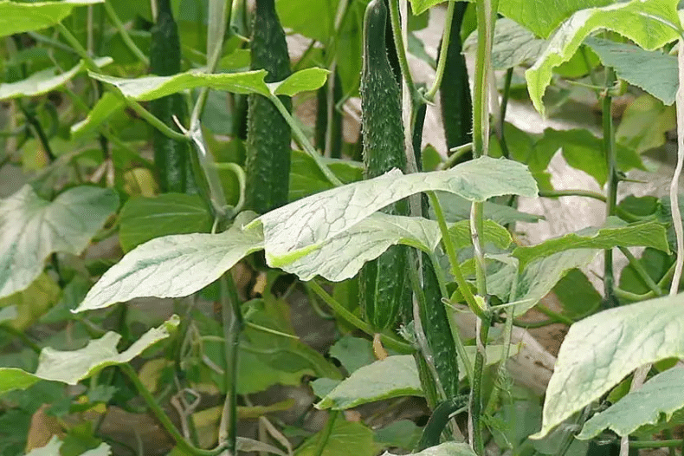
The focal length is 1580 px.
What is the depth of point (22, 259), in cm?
194.6
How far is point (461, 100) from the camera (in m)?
1.754
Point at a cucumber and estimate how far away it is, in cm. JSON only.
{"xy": [379, 161], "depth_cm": 140.5}
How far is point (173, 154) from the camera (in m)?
1.972
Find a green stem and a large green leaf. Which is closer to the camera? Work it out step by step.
Green stem: at (613, 177), depth ≈ 180.7 cm
Large green leaf: at (379, 193), depth ≈ 118.8 cm
Comparison: 118.8 < 180.7
Closer: large green leaf
